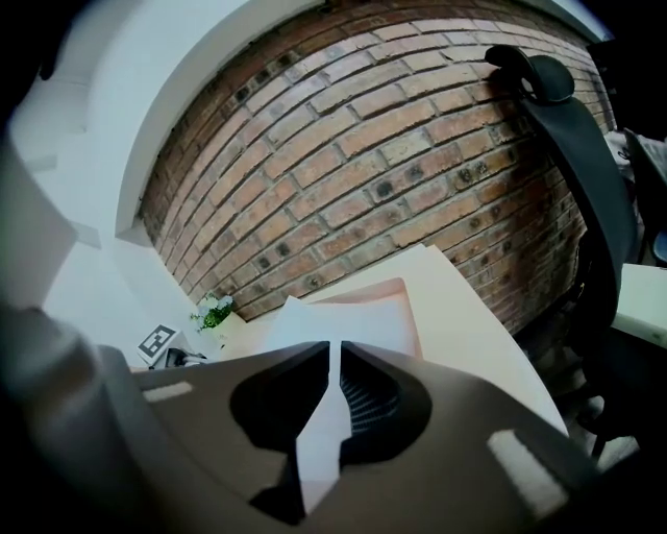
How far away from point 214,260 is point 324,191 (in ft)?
1.38

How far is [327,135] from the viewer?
27.8cm

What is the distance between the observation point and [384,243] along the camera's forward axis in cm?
36.1

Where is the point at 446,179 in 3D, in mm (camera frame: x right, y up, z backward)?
(245, 186, -280)

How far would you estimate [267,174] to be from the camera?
0.33 m

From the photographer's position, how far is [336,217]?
13.81 inches

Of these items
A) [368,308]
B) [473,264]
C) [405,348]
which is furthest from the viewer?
[473,264]

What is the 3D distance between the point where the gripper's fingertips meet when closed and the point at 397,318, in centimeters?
13.7

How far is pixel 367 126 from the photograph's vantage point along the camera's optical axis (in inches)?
10.30

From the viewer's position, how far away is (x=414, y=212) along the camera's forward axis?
32.2cm

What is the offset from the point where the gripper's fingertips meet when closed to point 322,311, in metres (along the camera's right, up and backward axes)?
(-0.017, -0.036, -0.184)

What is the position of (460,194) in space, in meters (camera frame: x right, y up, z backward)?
(0.285, 0.159, -0.287)

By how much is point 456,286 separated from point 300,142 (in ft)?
1.25

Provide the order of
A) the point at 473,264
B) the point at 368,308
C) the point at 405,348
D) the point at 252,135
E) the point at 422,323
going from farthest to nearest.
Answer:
1. the point at 473,264
2. the point at 252,135
3. the point at 368,308
4. the point at 405,348
5. the point at 422,323

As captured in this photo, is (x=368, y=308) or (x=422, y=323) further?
(x=368, y=308)

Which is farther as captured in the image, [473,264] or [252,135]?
[473,264]

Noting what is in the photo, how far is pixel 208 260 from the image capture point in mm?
451

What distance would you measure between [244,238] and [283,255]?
12.7 cm

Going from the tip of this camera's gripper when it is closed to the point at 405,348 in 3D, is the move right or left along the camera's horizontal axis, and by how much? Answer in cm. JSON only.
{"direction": "right", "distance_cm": 8.8}

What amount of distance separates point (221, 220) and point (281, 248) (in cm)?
20.6

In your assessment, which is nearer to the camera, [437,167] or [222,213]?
[437,167]

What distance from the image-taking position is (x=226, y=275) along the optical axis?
0.47 metres

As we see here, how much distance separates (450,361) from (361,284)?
0.16 meters

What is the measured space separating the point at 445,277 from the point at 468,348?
80 mm

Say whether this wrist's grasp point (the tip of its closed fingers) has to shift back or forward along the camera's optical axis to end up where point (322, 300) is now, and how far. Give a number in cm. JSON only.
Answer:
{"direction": "forward", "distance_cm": 17.2}

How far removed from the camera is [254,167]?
32.0 cm

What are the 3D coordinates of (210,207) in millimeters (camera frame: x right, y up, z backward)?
(-365, 167, -374)
